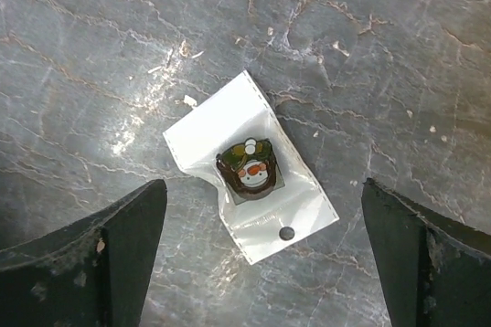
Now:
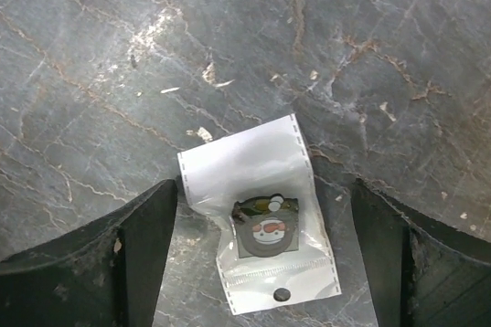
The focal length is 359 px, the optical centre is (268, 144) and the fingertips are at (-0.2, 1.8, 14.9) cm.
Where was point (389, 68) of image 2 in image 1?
[333, 11]
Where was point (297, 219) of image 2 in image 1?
[274, 156]
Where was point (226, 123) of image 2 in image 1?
[206, 88]
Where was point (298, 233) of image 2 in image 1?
[279, 169]
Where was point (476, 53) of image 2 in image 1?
out of view
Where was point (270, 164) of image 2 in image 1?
[237, 116]
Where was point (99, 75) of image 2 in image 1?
[96, 69]
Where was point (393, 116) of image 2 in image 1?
[346, 52]
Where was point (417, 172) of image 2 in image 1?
[380, 97]
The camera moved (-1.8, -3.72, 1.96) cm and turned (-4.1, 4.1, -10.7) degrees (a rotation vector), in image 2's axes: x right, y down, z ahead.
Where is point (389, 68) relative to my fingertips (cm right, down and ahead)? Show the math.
Same point in image 1: (333, 11)
Lens distortion: small
Without the rotation = (333, 11) rotated by (4.1, -4.1, 10.7) degrees = (335, -5)
Parallax in y = -5 - 68 = -73 px
Pixels from centre = -5 - 144 = -149 px
Depth = (focal length * move down - pixels from centre * move ahead) / parallax = (359 * (-3.72) - (-149) * 1.96) / (-73) = (-1335.48 - (-292.04)) / (-73) = -1043.44 / (-73) = 14.3 cm
Right of the camera = (x - centre x) * depth / focal length = (389 - 268) * 14.3 / 359 = 4.8 cm
Down from the camera = (y - centre y) * depth / focal length = (68 - 144) * 14.3 / 359 = -3.0 cm
From the fingertips = (right, down, depth) - fingertips = (4.8, -3.0, 14.3) - (-0.2, 1.8, 14.9) = (5.0, -4.8, -0.6) cm
Between the fingers? no
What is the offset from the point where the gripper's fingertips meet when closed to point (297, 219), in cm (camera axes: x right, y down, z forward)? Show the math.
Same point in image 1: (274, 156)
Lens distortion: small
Without the rotation = (274, 156) rotated by (4.1, -4.1, 10.7) degrees = (248, 129)
Parallax in y = 129 - 219 = -90 px
Pixels from centre = 129 - 144 = -15 px
Depth = (focal length * move down - pixels from centre * move ahead) / parallax = (359 * (-3.72) - (-15) * 1.96) / (-90) = (-1335.48 - (-29.4)) / (-90) = -1306.08 / (-90) = 14.5 cm
Right of the camera = (x - centre x) * depth / focal length = (297 - 268) * 14.5 / 359 = 1.2 cm
Down from the camera = (y - centre y) * depth / focal length = (219 - 144) * 14.5 / 359 = 3.0 cm
From the fingertips = (right, down, depth) - fingertips = (1.2, 3.0, 14.5) - (-0.2, 1.8, 14.9) = (1.4, 1.2, -0.4) cm
Between the fingers? yes
